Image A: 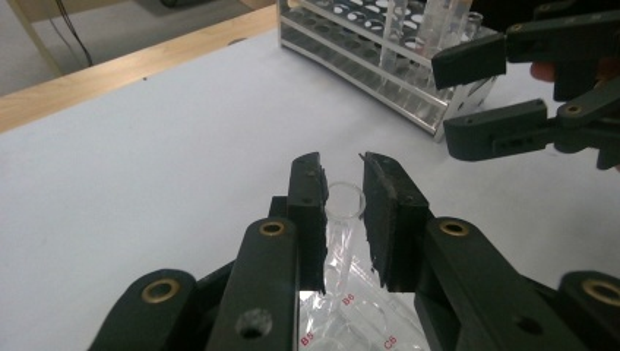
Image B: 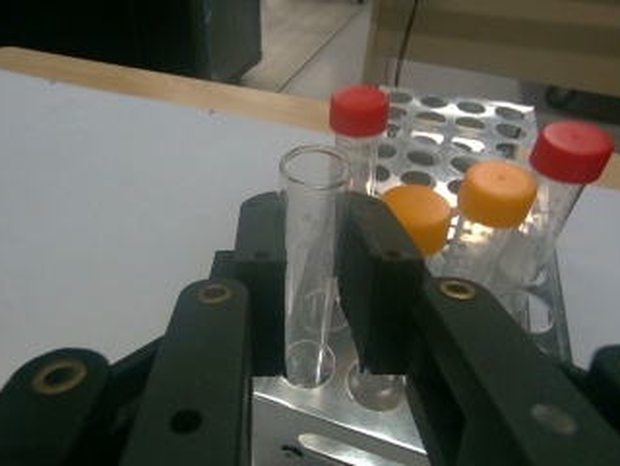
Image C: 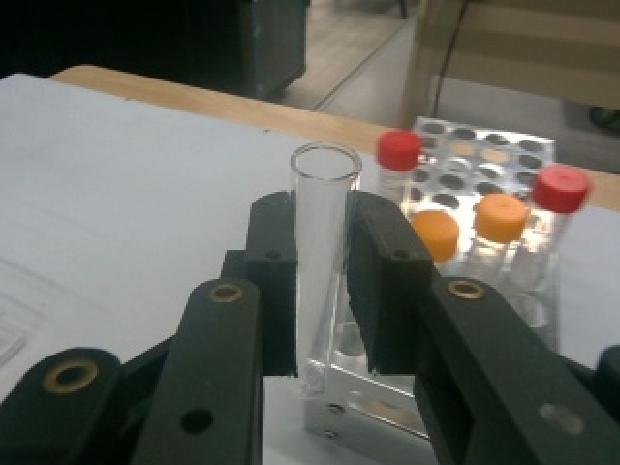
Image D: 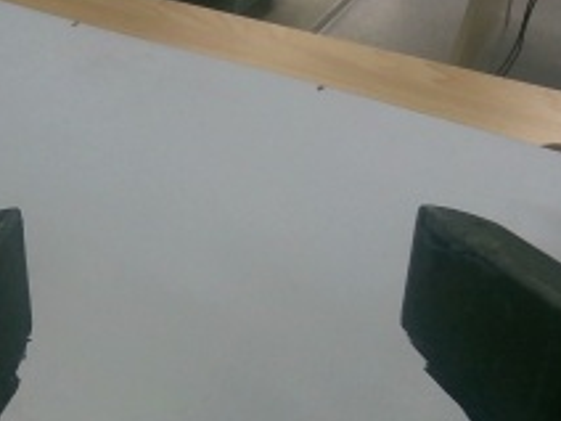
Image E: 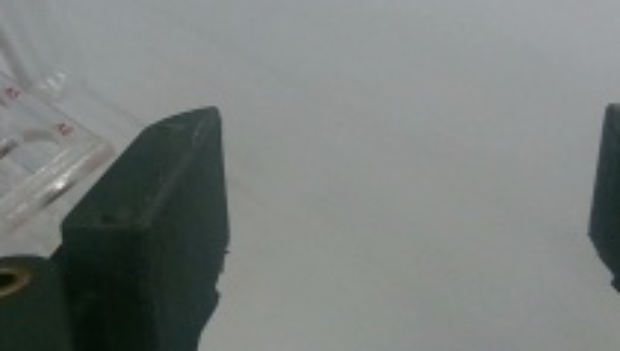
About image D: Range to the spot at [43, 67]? around 38.6 centimetres
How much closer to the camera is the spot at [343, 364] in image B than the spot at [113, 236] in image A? 9.4 centimetres
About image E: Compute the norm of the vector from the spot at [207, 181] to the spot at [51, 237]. around 8.3 centimetres
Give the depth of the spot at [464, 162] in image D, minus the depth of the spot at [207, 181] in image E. 24.9 centimetres
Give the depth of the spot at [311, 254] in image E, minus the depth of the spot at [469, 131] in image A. 8.7 centimetres
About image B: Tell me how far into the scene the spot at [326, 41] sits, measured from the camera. around 248.5 centimetres
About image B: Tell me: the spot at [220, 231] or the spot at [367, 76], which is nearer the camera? the spot at [220, 231]
